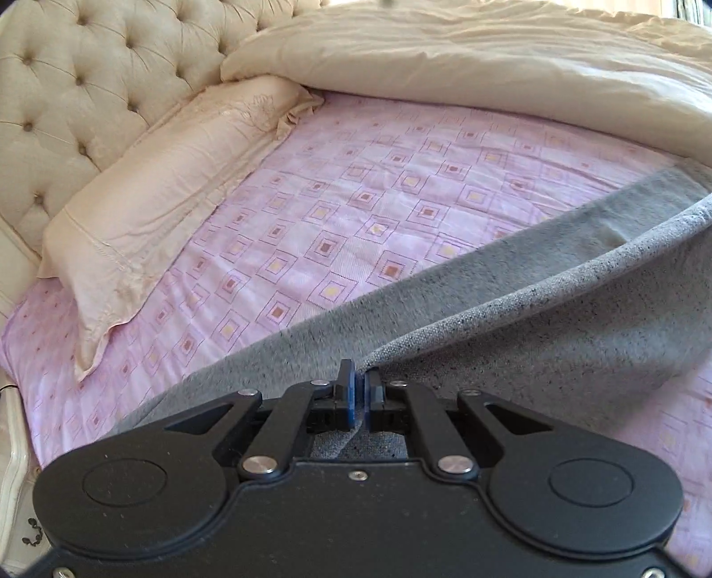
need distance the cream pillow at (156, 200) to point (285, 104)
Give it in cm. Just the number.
32.0
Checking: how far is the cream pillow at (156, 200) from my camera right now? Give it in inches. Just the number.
16.8
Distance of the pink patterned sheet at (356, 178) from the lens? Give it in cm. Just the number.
40.9
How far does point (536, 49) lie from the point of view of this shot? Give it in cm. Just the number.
43.7
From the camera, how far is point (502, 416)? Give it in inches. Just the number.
3.3
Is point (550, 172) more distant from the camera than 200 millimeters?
yes
